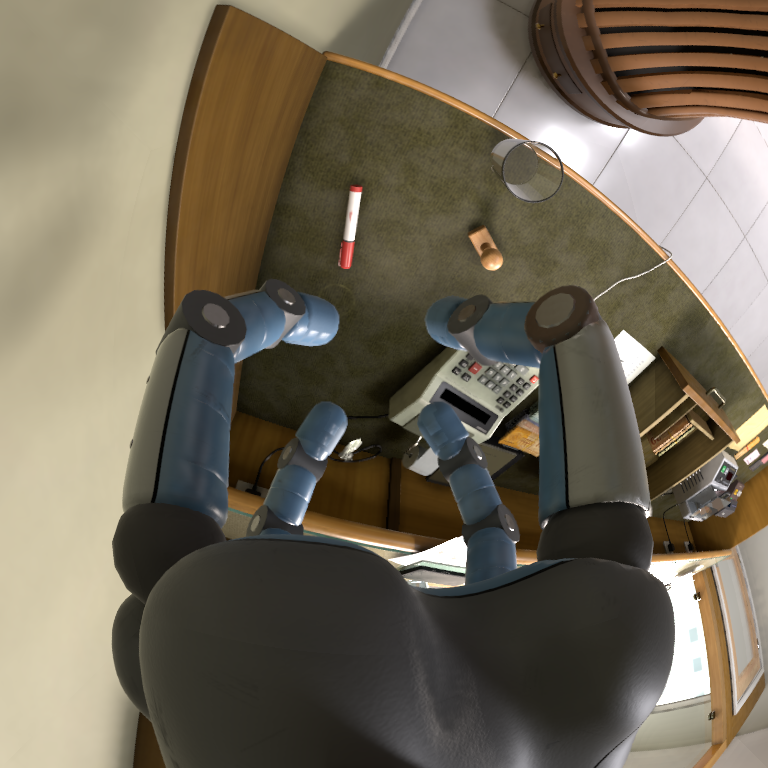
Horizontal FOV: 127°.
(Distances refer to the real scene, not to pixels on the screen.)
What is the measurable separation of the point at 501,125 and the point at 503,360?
1.451ft

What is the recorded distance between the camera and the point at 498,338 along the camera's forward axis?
105mm

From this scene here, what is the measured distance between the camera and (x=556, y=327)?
0.081 m

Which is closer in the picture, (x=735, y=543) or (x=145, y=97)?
(x=145, y=97)

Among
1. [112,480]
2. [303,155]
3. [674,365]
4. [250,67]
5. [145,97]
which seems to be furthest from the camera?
[674,365]

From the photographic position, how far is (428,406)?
183 millimetres

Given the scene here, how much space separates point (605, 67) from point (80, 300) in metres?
1.117

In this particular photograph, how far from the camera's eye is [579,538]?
1.88 inches

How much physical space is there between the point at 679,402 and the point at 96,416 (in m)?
0.901

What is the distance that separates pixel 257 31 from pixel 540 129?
114.1 cm

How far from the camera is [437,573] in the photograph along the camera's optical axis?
0.591m

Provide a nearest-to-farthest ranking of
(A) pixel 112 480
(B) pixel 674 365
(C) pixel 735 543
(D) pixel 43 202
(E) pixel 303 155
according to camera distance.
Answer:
1. (D) pixel 43 202
2. (A) pixel 112 480
3. (E) pixel 303 155
4. (B) pixel 674 365
5. (C) pixel 735 543

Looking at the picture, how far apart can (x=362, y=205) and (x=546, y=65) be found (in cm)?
92.3

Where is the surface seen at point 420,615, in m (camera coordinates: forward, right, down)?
(0.032, 0.004, 0.025)

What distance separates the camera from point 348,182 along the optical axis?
43.9 centimetres

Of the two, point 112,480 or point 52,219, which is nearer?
point 52,219

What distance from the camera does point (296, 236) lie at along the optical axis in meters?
0.503

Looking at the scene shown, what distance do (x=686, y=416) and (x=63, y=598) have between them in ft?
3.888

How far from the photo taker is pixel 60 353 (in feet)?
0.452

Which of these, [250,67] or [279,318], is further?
[250,67]

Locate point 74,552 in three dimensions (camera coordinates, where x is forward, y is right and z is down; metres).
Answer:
(0.175, -0.250, 0.136)

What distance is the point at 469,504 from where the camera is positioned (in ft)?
0.515

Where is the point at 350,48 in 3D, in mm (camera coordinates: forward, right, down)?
(397, -58, -583)
